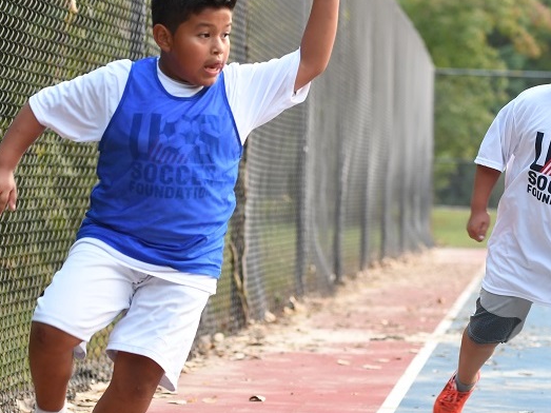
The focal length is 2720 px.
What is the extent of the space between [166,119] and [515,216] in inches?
149

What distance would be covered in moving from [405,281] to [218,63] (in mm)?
25414

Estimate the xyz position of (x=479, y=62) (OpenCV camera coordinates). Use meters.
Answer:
(5.80, -4.08, 77.28)

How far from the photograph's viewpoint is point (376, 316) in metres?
25.3

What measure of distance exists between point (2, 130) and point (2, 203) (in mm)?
4567

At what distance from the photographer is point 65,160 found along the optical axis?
15.7 meters

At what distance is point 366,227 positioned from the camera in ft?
121

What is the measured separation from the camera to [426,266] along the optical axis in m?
42.0

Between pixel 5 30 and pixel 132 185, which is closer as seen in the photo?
pixel 132 185

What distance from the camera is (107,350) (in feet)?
31.2

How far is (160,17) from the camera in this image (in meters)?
9.54

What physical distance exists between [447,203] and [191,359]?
5277cm

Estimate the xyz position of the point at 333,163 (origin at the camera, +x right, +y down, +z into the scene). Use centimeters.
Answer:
(67, -49, 3131)

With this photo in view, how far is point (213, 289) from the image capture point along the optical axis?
998 cm

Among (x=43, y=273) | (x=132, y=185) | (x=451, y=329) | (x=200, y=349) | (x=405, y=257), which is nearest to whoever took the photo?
(x=132, y=185)

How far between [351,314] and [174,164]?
643 inches

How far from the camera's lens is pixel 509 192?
42.5 ft

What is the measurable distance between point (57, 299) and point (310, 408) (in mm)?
5662

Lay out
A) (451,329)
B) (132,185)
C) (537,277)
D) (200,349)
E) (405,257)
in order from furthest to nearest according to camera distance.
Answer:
(405,257) > (451,329) > (200,349) > (537,277) > (132,185)

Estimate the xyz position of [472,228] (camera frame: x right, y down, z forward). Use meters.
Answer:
(0.92, 0.10, 12.67)

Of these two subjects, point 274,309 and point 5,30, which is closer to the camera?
point 5,30

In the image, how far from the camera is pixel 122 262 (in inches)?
374

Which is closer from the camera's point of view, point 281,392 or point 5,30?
point 5,30
